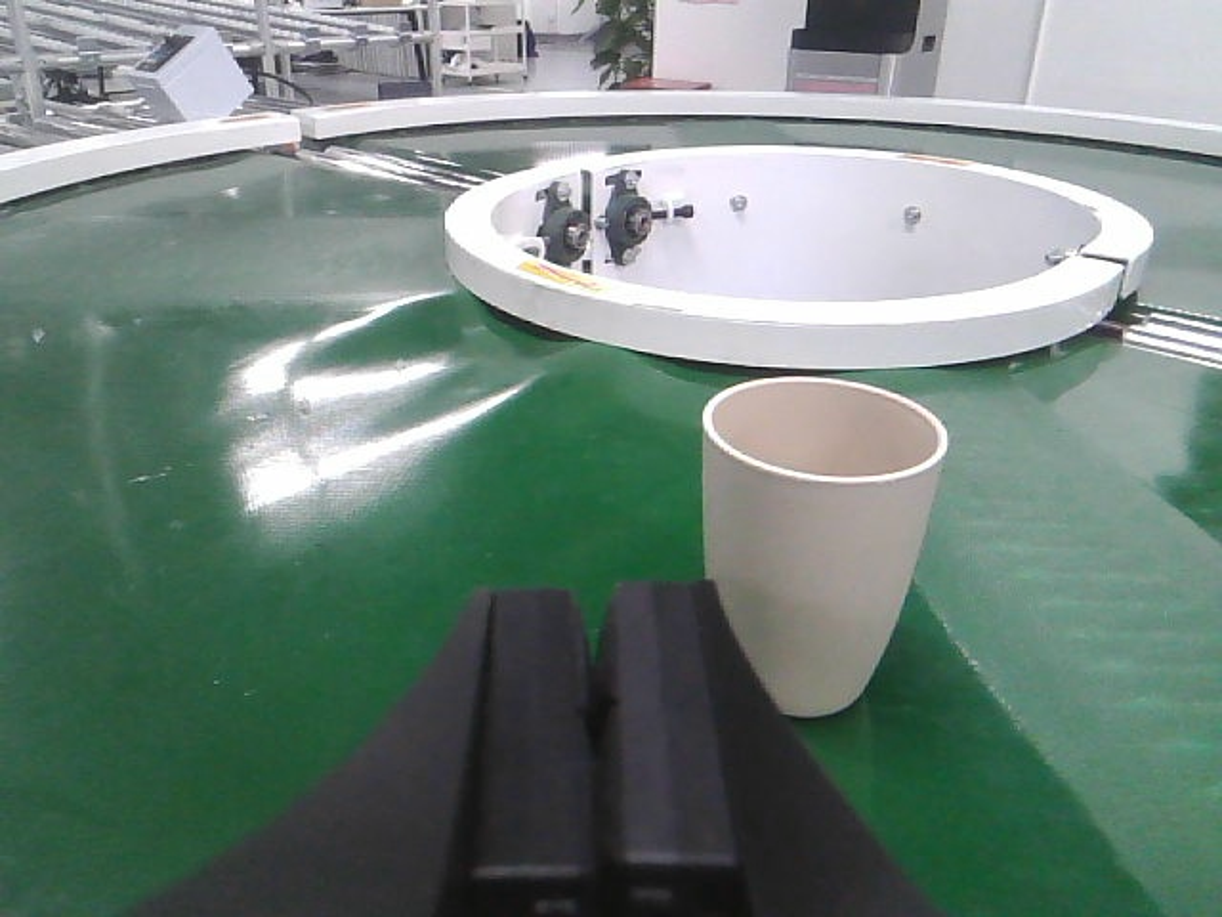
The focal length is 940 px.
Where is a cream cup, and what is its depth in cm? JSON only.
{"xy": [821, 533], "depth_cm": 28.4}
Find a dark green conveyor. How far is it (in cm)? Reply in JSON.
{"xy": [251, 478], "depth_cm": 47.4}
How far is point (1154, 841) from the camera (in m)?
0.28
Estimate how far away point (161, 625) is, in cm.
37.0
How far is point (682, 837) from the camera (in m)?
0.08
